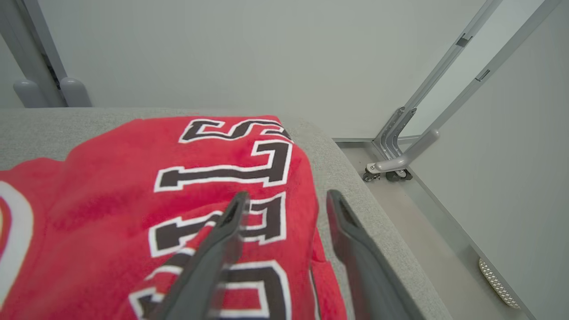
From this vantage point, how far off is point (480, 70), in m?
0.620m
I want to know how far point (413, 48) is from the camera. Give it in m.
0.655m
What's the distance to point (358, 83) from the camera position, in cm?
69.7cm
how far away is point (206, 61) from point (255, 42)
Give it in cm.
11.7cm
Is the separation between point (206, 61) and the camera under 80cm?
Yes
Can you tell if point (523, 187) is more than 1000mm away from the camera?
No
